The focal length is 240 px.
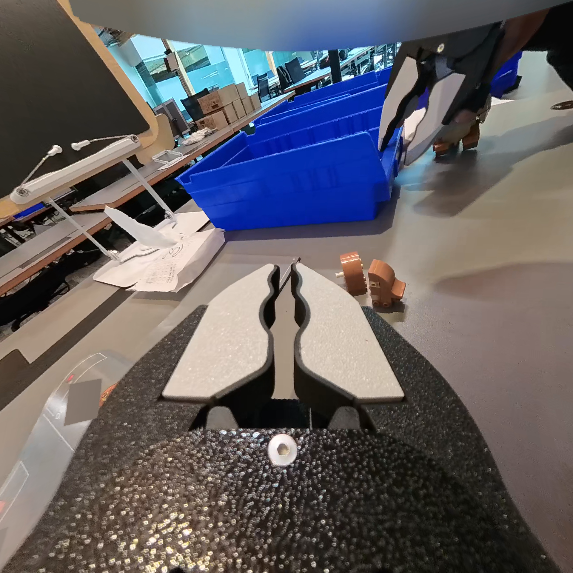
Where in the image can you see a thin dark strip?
(289, 276)

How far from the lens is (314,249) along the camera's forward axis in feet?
0.97

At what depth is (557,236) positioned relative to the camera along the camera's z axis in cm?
19.8

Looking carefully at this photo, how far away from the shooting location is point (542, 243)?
0.20 metres

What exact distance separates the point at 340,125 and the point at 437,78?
14.5cm

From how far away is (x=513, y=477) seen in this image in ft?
0.37

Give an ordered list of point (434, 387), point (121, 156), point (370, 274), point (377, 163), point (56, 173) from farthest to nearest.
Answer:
point (121, 156) > point (56, 173) > point (377, 163) > point (370, 274) > point (434, 387)

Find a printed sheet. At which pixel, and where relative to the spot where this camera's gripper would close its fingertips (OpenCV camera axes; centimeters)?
(161, 266), offset (-18.1, -1.8, 20.6)

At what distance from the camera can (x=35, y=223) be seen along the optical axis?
3.02 meters

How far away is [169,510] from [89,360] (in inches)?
9.33

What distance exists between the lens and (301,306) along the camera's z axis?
0.320ft

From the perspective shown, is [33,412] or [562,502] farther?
[33,412]

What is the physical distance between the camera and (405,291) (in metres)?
0.21

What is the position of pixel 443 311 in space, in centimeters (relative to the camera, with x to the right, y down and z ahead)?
(12.0, 1.9, 18.4)

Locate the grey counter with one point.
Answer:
[465,341]

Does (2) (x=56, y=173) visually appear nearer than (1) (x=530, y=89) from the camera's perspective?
Yes

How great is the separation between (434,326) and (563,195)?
0.651 ft

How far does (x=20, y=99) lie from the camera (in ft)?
1.15

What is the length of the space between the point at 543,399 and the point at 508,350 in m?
0.03

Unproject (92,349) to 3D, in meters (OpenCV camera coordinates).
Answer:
(-0.238, 0.077, 0.295)
